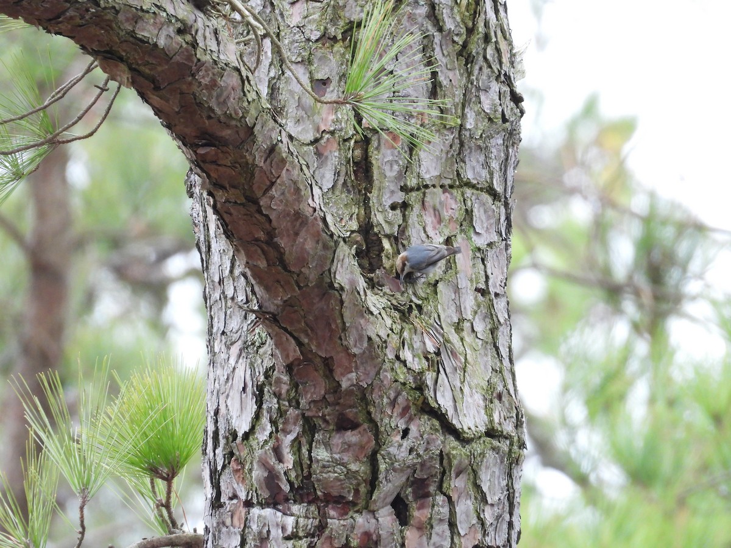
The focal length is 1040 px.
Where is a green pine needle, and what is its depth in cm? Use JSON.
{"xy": [73, 436], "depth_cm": 143.9}
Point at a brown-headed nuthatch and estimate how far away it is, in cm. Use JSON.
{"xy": [423, 259], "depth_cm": 140.2}
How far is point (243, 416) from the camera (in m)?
1.41
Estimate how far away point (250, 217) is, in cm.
120.8
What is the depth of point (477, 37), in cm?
155.7
